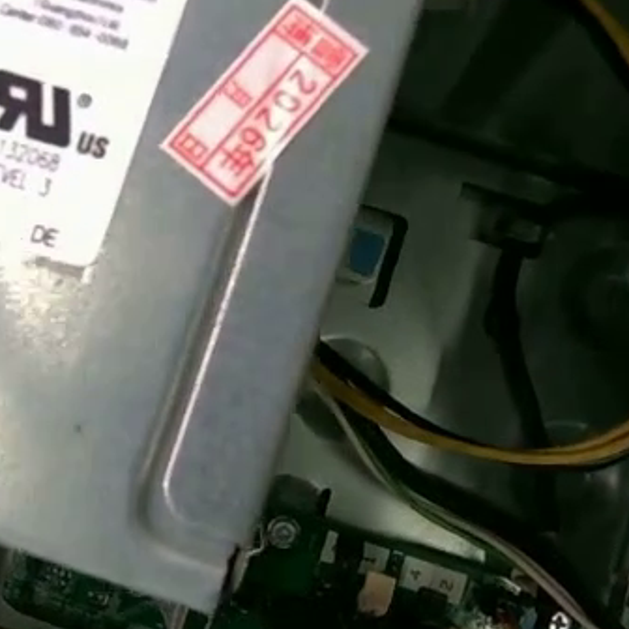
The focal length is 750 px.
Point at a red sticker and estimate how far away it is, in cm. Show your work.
Pixel: (266, 98)
Edge pixels: (197, 177), (331, 20)
Size in pixels = √((331 − 197)² + (177 − 20)²) = 206 px
True size ≈ 1.5 cm
Depth = focal length × true size / size in pixels = 750 × 1.5 / 206 = 5.5 cm
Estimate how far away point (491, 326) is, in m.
0.20
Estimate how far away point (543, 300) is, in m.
0.21
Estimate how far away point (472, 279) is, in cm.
20.6
